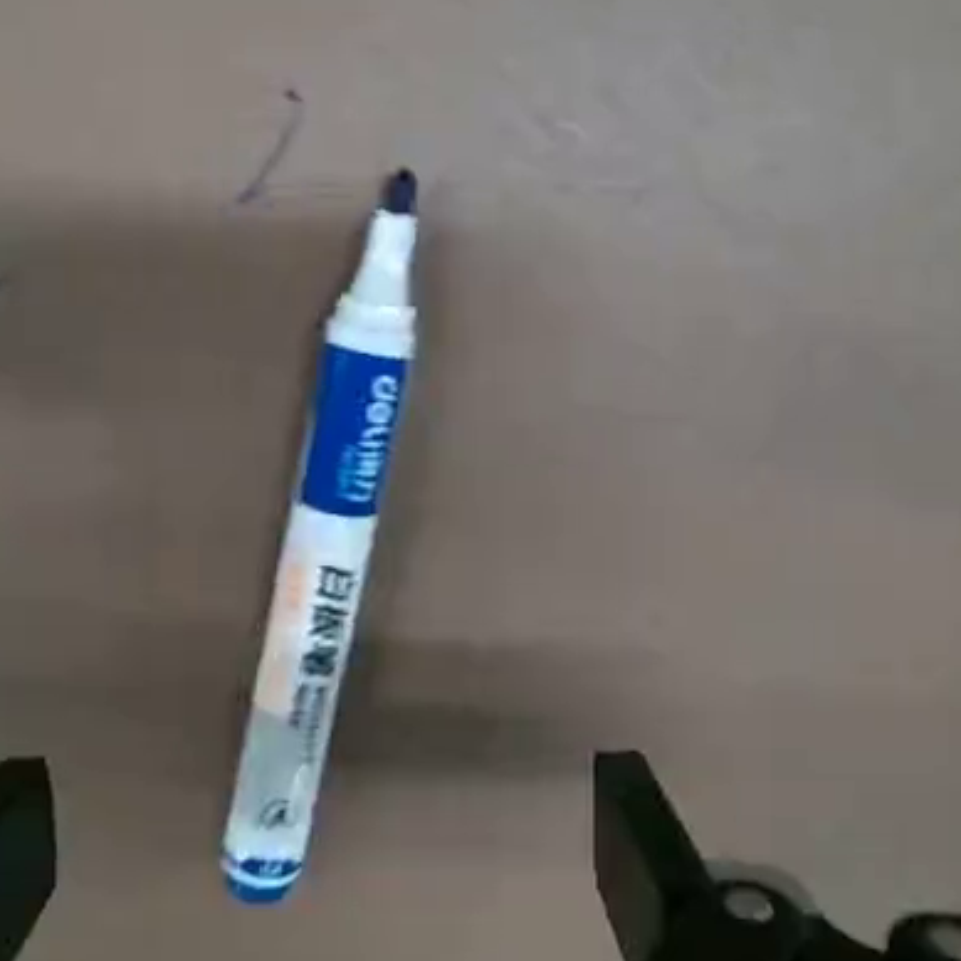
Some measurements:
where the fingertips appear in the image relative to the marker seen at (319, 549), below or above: below
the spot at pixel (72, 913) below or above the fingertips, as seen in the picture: below
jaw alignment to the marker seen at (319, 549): 2 millimetres left, 33 millimetres up
